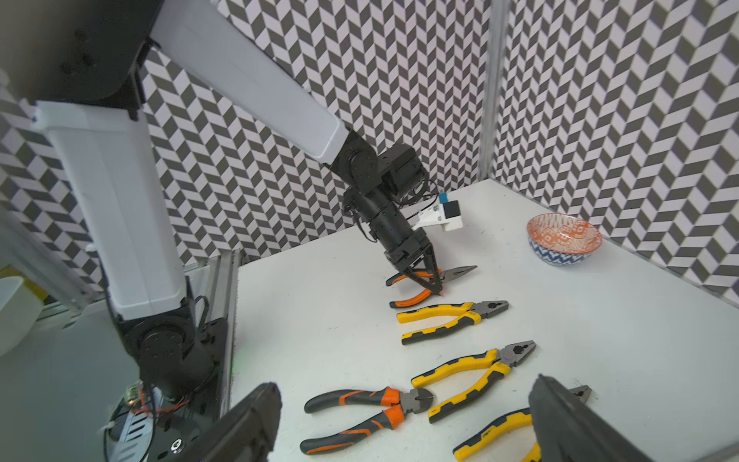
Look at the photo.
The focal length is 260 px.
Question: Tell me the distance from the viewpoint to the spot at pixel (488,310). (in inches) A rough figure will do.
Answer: 16 inches.

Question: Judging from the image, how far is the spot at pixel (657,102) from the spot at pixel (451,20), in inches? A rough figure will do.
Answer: 16 inches.

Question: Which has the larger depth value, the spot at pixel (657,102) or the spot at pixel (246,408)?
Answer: The spot at pixel (657,102).

